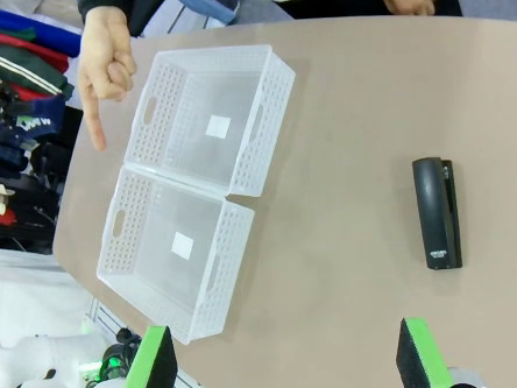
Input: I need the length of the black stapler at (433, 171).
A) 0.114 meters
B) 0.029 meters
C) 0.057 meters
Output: A)
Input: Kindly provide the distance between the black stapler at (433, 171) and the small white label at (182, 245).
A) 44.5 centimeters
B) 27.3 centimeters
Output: A)
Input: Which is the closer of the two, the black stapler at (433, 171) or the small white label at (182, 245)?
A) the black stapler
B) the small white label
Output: A)
